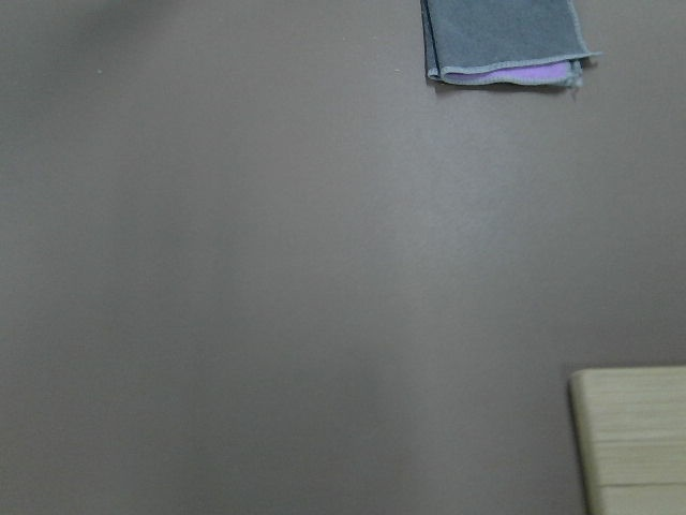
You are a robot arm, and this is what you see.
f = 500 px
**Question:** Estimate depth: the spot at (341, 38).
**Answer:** ~42.5 centimeters

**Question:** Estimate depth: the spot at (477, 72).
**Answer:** ~39.4 centimeters

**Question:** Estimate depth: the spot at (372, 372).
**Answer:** ~31.6 centimeters

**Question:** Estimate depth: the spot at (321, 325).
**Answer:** ~32.9 centimeters

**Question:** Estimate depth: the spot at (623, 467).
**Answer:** ~27.5 centimeters

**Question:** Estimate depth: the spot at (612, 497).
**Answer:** ~26.9 centimeters

